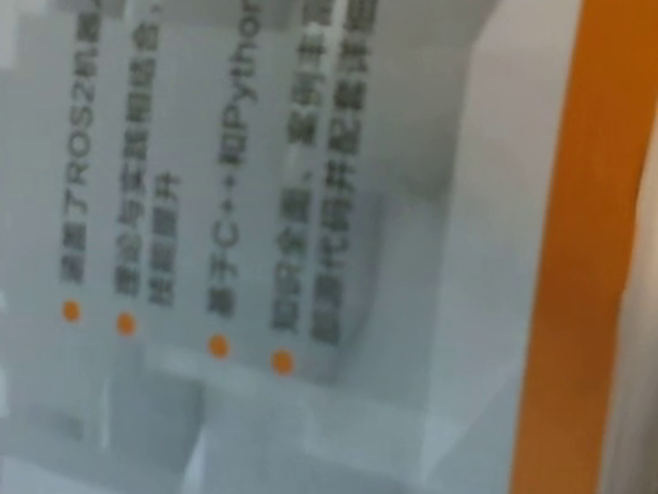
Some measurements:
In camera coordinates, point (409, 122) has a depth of 109 mm.
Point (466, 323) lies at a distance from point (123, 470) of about 44 mm.
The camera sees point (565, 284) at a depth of 104 mm.
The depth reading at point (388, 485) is 113 mm.
